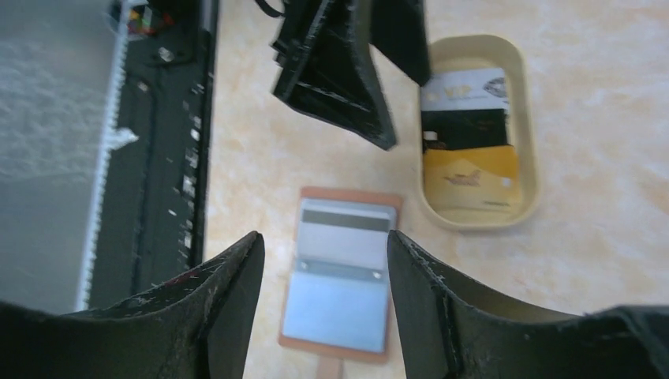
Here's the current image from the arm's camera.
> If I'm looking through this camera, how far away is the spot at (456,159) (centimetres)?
Somewhere near 33.0 centimetres.
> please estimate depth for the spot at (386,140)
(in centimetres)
Approximately 22.1 centimetres.
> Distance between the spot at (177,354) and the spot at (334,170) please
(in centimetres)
Just about 30.6 centimetres.
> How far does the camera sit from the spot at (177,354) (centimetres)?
6.5 centimetres, roughly.
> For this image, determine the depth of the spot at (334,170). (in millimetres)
The depth is 365 millimetres.
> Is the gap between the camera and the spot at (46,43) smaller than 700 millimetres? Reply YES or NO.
YES.
